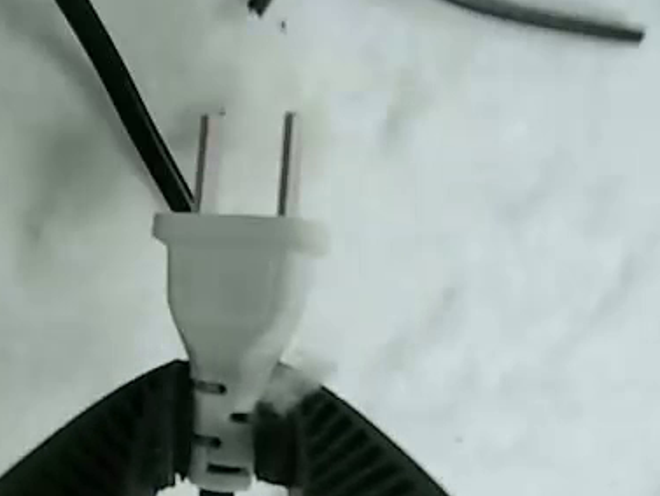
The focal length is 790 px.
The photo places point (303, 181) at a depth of 155 mm.
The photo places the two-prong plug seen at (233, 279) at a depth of 116 mm.
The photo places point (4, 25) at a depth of 142 mm.
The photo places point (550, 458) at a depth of 176 mm.
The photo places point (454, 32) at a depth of 152 mm.
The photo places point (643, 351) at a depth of 173 mm.
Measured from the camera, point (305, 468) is 107 mm away.
